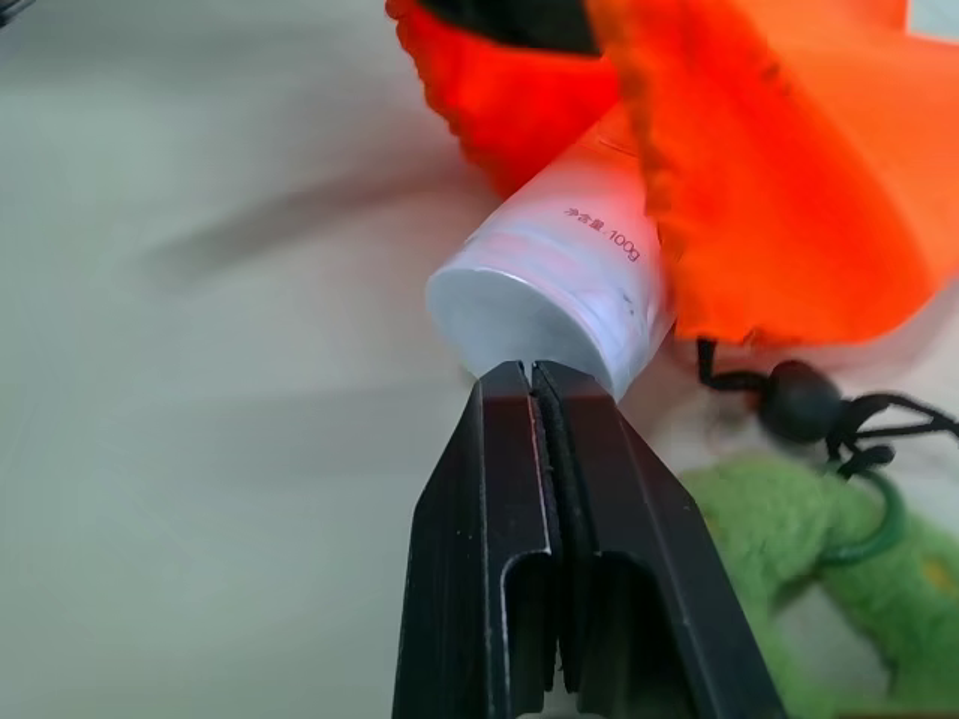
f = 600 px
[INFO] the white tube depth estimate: 10.2 centimeters
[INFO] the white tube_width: 4.6 centimeters
